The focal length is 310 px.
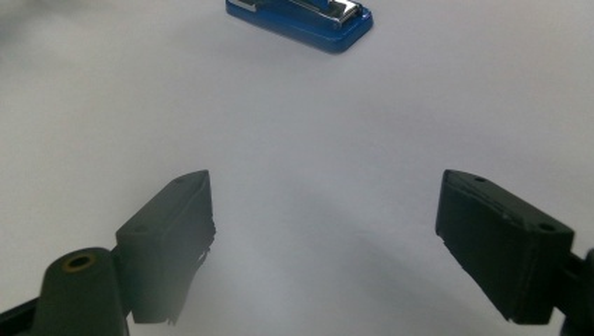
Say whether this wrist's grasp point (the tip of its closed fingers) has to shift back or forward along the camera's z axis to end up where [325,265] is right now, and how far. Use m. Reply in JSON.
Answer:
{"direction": "forward", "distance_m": 0.029}

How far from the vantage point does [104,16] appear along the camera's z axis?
0.309 meters

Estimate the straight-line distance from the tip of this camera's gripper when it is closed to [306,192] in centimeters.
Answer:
5.2

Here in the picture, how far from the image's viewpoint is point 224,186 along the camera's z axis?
17.3 centimetres

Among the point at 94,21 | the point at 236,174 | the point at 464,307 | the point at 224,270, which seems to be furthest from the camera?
the point at 94,21

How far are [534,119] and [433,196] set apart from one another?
0.254 feet

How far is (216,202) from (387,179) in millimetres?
94

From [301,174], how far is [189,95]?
11.0 centimetres

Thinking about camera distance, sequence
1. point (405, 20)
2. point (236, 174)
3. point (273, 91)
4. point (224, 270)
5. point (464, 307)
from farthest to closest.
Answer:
1. point (405, 20)
2. point (273, 91)
3. point (236, 174)
4. point (224, 270)
5. point (464, 307)

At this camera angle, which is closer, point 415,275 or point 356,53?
point 415,275

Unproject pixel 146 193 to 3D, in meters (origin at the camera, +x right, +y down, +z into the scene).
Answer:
(-0.089, 0.016, 0.179)

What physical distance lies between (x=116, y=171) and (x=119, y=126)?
0.040 metres

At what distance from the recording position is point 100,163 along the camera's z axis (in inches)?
7.78

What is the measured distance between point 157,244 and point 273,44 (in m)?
0.211

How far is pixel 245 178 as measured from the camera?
0.174 m

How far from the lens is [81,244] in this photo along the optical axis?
0.167m

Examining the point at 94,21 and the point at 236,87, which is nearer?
the point at 236,87

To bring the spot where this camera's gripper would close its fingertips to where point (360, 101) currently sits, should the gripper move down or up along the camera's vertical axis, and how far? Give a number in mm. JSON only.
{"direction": "up", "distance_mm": 49}

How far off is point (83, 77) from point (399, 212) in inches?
10.62

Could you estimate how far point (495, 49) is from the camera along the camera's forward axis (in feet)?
0.664

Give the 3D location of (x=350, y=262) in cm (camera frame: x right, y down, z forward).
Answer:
(2.5, 4.4, 14.1)

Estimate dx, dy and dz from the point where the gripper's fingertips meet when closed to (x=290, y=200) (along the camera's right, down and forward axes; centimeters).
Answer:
(-1.2, 1.1, 5.0)

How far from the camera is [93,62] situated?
263 millimetres

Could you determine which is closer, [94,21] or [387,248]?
[387,248]

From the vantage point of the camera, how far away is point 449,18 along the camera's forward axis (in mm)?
227

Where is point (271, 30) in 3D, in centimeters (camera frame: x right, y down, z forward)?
(-2.1, -11.2, 24.8)

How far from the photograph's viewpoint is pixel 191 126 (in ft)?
0.668
